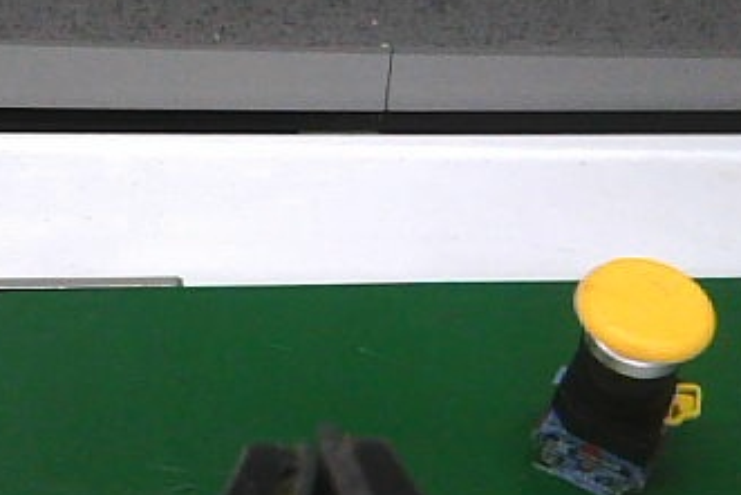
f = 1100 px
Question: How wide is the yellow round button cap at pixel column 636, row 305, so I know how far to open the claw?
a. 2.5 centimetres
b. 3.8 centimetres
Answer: b

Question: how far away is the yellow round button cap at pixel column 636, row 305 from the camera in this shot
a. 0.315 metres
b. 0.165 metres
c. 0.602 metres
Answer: a

